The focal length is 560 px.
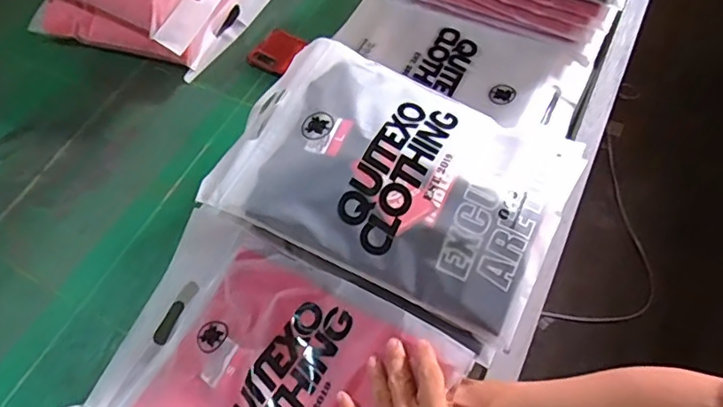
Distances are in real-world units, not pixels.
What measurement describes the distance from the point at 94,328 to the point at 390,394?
0.363m

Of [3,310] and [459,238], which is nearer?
[459,238]

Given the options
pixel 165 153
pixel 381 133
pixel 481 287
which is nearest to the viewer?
pixel 481 287

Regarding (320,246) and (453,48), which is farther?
(453,48)

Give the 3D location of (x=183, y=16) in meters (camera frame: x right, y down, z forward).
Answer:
(-0.249, -0.262, 0.767)

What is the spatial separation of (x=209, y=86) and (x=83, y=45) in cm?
21.8

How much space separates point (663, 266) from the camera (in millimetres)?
1604

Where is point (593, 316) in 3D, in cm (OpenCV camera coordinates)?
(62.7, 30.7, 152.9)

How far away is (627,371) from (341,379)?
24.9 cm

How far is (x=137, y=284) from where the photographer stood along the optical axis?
0.653 meters

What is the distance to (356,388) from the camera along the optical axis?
52.6 centimetres

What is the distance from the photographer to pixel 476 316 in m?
0.519

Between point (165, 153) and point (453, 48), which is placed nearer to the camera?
point (165, 153)

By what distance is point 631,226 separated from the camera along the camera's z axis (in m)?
1.673

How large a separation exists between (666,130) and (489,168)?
147.5 centimetres

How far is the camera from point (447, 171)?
559 mm

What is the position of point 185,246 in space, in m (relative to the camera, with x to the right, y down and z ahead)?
(-0.200, 0.049, 0.628)

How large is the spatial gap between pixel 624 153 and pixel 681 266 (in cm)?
37.7

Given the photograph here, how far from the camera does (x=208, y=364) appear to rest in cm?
57.5

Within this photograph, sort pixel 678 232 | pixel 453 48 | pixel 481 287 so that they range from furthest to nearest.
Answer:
pixel 678 232, pixel 453 48, pixel 481 287

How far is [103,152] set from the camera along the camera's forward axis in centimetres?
77.2

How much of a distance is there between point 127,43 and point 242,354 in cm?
54.0

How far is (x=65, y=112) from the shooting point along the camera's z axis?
802mm
